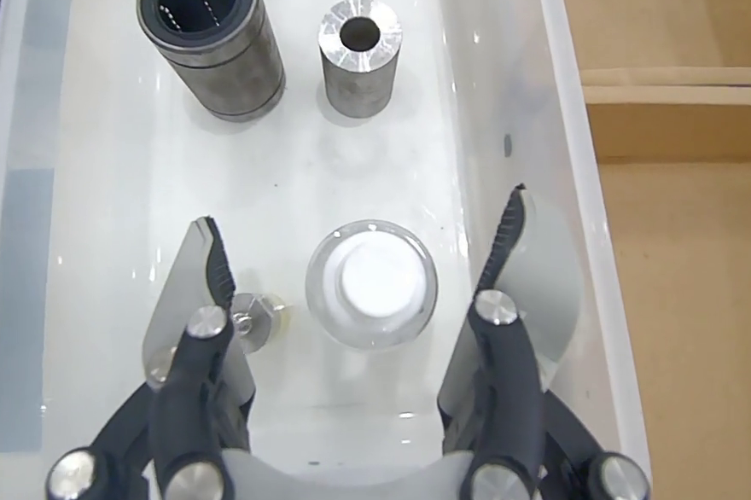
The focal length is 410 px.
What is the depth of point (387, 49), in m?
0.183
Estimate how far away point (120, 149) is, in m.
0.223
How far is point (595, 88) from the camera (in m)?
0.161
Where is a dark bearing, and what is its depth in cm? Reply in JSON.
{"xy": [208, 31], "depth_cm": 16.3}
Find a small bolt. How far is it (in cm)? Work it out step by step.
Location: (257, 319)
Opposite edges: (257, 294), (257, 351)
Apparent size = 351 - 294 = 57 px
Physical size ≈ 2.3 cm
Distance = focal length * physical size / apparent size = 410 * 2.3 / 57 = 16.5 cm
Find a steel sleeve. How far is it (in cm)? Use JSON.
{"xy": [360, 58], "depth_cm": 18.2}
